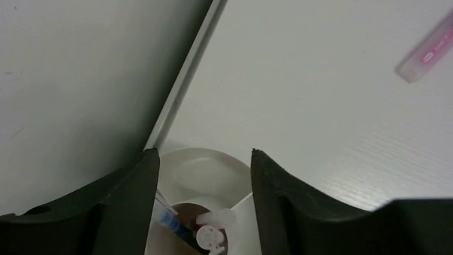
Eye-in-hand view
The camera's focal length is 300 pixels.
Determine if the end effector, advanced 10 in along its pointing direction, would still be short of the pink-capped highlighter.
Answer: no
Does reaching the pink-capped highlighter mean moving the hand left or right?
Answer: right
